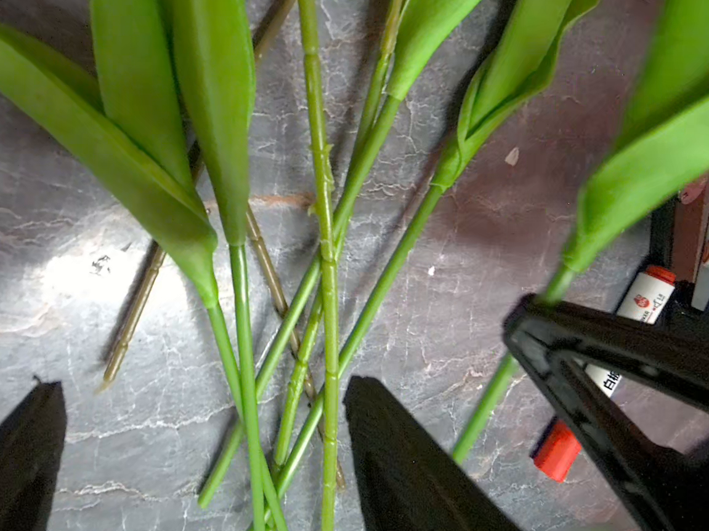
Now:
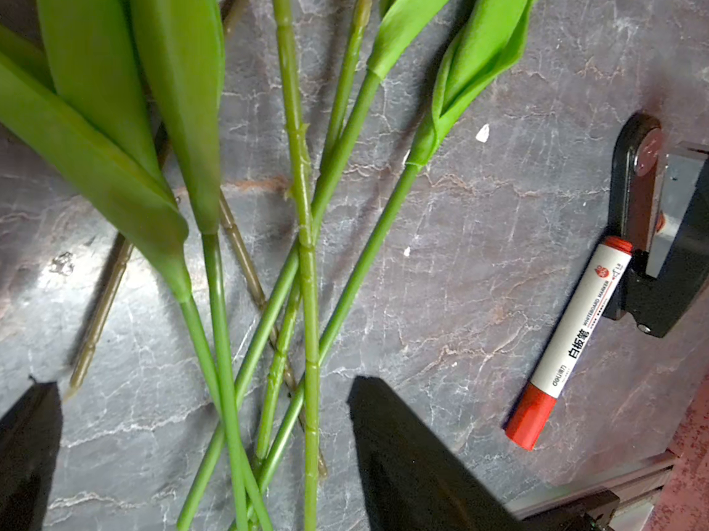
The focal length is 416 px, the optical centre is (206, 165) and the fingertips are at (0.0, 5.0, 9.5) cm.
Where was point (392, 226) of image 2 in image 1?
[416, 244]
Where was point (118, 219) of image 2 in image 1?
[151, 225]
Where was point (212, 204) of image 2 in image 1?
[239, 216]
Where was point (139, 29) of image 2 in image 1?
[179, 56]
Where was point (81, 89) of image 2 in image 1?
[127, 112]
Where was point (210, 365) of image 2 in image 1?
[234, 370]
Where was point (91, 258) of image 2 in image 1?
[127, 262]
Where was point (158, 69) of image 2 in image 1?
[195, 95]
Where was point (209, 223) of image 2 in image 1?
[236, 235]
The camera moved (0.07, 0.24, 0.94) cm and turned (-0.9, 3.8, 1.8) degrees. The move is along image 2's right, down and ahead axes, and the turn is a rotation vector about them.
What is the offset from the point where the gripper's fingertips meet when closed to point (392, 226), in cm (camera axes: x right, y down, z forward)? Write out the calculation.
In image 1: (416, 244)
Lens distortion: small
Without the rotation = (416, 244) rotated by (0.9, -3.8, -1.8) degrees = (384, 229)
Shift in x = 384 - 392 = -8 px, too small to triangulate
Depth ≈ 18.4 cm
Right of the camera ≈ 8.2 cm
Down from the camera ≈ 2.5 cm
From the fingertips = (right, down, depth) - fingertips = (8.2, 2.5, 18.4) - (0.0, 5.0, 9.5) = (8.2, -2.5, 8.9) cm
Between the fingers? no
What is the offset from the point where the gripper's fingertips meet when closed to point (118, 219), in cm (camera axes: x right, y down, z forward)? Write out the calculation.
In image 1: (151, 225)
Lens distortion: small
Without the rotation = (151, 225) rotated by (0.9, -3.8, -1.8) degrees = (125, 221)
Shift in x = 125 - 118 = 7 px, too small to triangulate
Depth ≈ 10.3 cm
Right of the camera = (x - centre x) * depth / focal length = (118 - 206) * 10.3 / 416 = -2.2 cm
Down from the camera = (y - centre y) * depth / focal length = (219 - 165) * 10.3 / 416 = 1.3 cm
From the fingertips = (right, down, depth) - fingertips = (-2.2, 1.3, 10.3) - (0.0, 5.0, 9.5) = (-2.2, -3.7, 0.8) cm
Between the fingers? no
